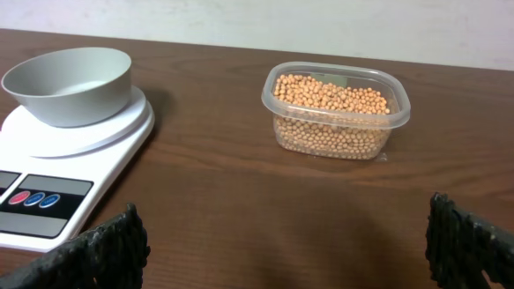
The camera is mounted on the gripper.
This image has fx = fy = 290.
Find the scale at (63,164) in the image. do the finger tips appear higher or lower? lower
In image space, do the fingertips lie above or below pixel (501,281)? above
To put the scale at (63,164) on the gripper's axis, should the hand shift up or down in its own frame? down
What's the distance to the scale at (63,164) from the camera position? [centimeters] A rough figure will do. 28 cm
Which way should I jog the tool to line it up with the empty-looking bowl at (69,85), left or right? left
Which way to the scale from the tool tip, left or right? left
